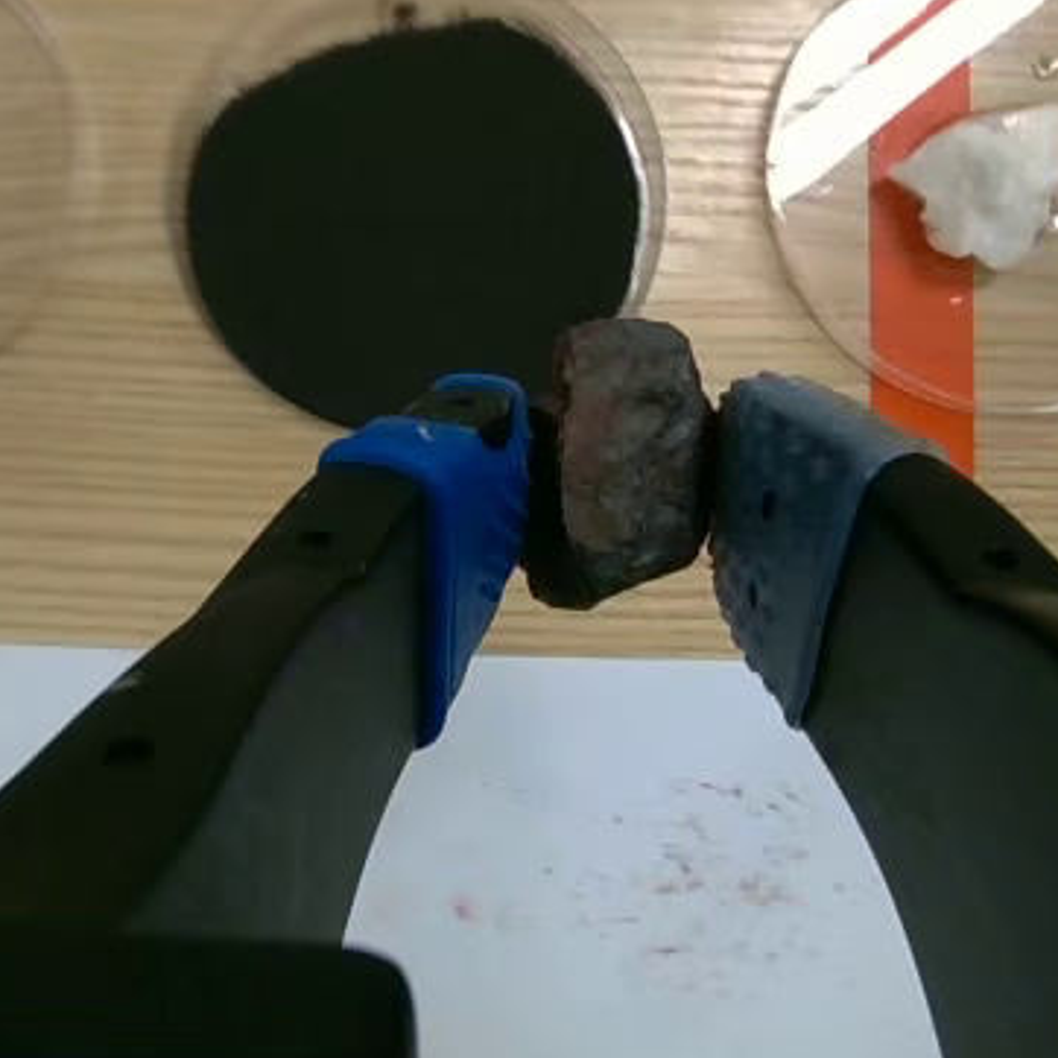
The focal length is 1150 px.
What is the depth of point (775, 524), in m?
0.123
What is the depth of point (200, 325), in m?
0.206
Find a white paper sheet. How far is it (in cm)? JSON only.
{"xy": [659, 857], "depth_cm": 20.1}
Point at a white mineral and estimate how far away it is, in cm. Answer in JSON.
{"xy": [992, 179], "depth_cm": 20.4}
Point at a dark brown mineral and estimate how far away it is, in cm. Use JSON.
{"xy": [623, 460], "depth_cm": 12.8}
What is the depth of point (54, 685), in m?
0.198
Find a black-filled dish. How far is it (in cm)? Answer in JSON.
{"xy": [410, 217], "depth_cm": 20.6}
